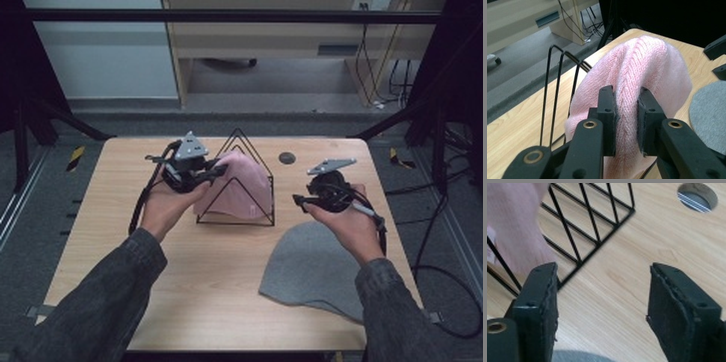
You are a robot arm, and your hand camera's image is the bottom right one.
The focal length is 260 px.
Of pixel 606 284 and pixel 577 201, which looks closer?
pixel 606 284

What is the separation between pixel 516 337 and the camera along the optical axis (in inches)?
2.48

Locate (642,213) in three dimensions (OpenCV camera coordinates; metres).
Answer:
(0.040, -0.067, 0.300)

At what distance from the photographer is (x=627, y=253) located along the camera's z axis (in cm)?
27.2

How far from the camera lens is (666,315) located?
85mm

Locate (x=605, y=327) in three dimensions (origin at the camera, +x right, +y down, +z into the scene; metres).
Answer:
(-0.002, 0.049, 0.232)

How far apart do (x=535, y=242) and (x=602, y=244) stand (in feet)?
0.346

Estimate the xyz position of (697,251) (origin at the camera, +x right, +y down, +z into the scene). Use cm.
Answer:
(9.6, -2.3, 28.7)

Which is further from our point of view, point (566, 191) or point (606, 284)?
point (566, 191)

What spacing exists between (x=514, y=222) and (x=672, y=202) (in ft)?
0.707

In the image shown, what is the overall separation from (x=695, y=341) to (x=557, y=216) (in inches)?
9.21

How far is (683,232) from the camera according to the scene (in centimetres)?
29.5

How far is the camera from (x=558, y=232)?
0.271 m

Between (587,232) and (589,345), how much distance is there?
0.117 m

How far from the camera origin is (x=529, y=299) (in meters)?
0.074

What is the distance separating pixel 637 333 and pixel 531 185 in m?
0.152

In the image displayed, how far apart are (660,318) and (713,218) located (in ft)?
0.845

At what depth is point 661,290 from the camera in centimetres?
8.7

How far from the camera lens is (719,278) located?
0.901 ft

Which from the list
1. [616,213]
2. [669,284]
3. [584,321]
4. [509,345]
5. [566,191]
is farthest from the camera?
[566,191]

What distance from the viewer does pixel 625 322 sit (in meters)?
0.237

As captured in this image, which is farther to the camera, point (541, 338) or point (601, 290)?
point (601, 290)

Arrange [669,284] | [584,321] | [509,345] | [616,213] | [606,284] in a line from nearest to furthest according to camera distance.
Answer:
[509,345]
[669,284]
[584,321]
[606,284]
[616,213]
